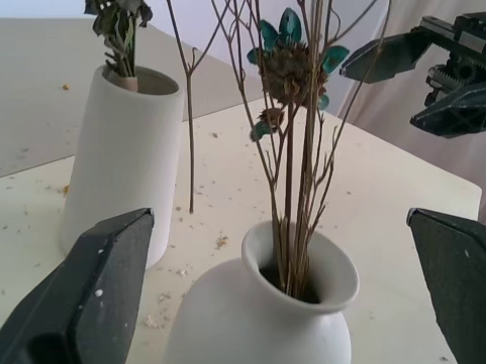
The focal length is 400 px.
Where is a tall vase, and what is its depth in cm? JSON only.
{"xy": [257, 360], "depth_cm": 14.4}
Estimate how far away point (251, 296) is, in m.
0.152
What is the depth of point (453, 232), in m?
0.082
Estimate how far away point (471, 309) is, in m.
0.076
